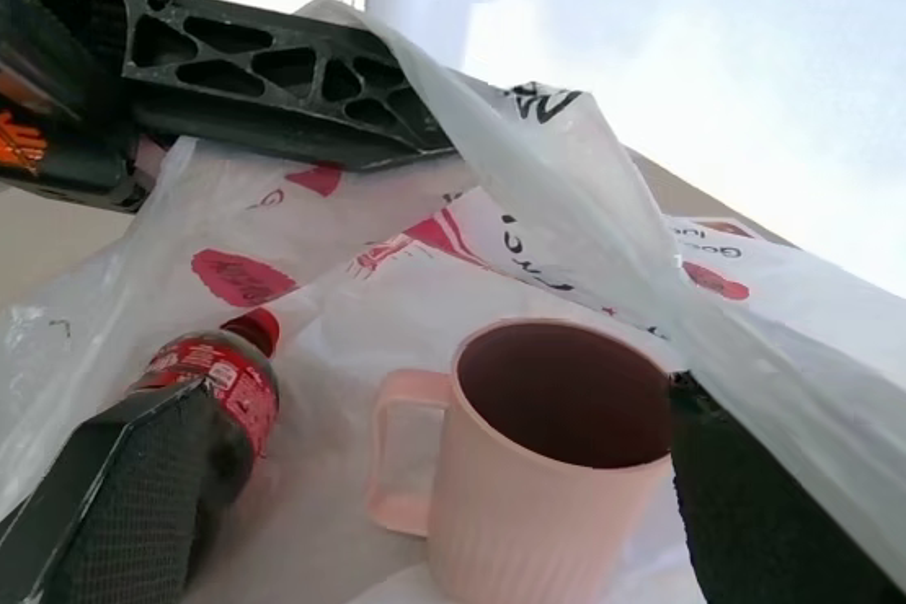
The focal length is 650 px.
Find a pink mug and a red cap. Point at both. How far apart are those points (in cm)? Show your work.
Pink mug: at (567, 508), depth ~ 18.3 cm
Red cap: at (258, 325), depth ~ 32.2 cm
Difference across the image ~ 12.6 cm
Depth difference = 32.2 - 18.3 = 13.9 cm
Distance = sqrt(difference across the image**2 + depth difference**2) = sqrt(12.6**2 + 13.9**2) = 18.8 cm
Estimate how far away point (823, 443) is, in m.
0.07
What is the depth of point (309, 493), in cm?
27.0
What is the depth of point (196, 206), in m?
0.13
